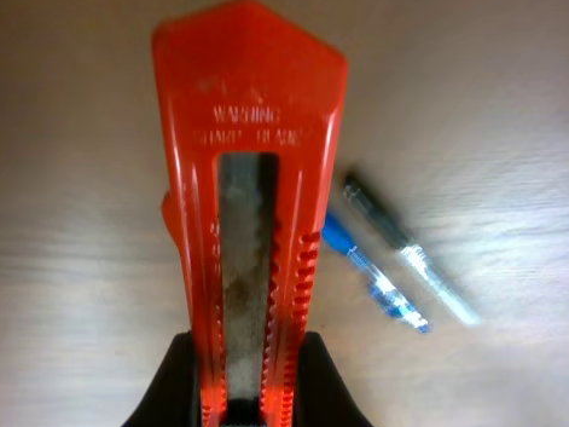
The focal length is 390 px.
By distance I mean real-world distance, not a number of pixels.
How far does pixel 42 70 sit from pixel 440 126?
0.555 ft

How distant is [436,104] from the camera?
174mm

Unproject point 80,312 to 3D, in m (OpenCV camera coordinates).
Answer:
(-0.120, 0.058, 0.220)

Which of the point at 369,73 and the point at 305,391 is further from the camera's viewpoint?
the point at 369,73

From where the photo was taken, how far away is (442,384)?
288 millimetres

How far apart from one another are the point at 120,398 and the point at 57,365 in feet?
0.167

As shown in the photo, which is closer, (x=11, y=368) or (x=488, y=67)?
(x=488, y=67)

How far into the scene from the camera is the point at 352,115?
0.172 meters

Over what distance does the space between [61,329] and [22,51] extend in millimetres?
160

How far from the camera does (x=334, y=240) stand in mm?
203

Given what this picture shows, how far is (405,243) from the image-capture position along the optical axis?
0.700ft

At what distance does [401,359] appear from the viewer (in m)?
0.269

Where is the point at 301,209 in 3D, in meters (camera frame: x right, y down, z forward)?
(0.002, -0.001, 0.061)

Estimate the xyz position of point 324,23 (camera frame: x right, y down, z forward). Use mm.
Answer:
(15, -73, 151)

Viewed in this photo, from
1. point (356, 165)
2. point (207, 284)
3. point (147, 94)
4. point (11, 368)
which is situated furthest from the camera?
point (11, 368)

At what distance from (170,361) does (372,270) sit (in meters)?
0.163

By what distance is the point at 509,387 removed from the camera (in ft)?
0.977

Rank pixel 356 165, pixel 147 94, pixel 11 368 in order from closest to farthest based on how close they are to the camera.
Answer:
pixel 147 94 < pixel 356 165 < pixel 11 368

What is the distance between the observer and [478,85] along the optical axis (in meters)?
0.171

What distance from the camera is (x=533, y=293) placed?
24.5 cm

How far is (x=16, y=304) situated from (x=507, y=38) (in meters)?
0.276

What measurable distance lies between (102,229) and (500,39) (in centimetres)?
19.6

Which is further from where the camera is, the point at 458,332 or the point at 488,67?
the point at 458,332
